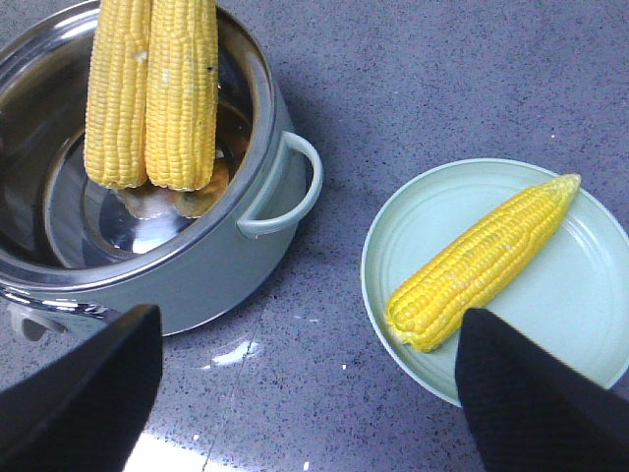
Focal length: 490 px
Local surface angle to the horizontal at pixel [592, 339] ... 28 degrees
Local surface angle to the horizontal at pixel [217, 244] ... 85 degrees
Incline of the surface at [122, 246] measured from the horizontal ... 14 degrees
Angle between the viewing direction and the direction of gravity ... 25 degrees
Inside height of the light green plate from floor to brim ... 0.019 m
